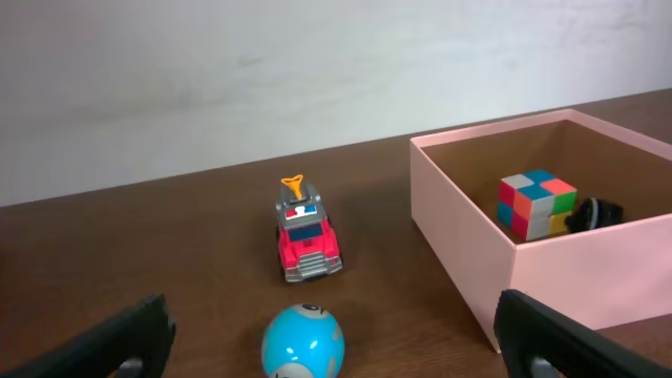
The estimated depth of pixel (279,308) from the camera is 323 mm.
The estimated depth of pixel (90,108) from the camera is 552 mm.
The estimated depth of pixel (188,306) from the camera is 341 mm.
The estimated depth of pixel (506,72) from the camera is 613 mm.
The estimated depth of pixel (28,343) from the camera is 325 mm.
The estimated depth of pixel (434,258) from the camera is 354 mm.
